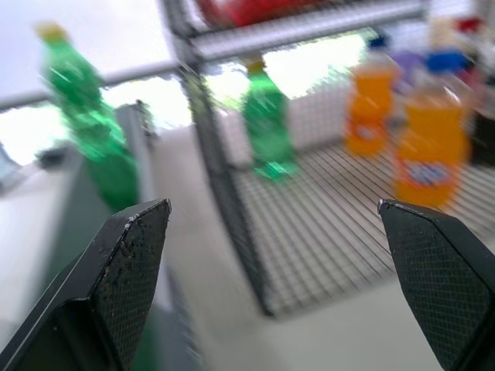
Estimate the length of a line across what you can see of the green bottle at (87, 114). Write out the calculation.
Real size ≈ 4.6 cm
Opposite edges: (67, 124), (107, 105)
Apparent size = √((107 - 67)² + (124 - 105)²) = 44 px
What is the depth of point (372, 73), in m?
0.377
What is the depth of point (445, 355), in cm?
6.9
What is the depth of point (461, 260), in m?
0.064
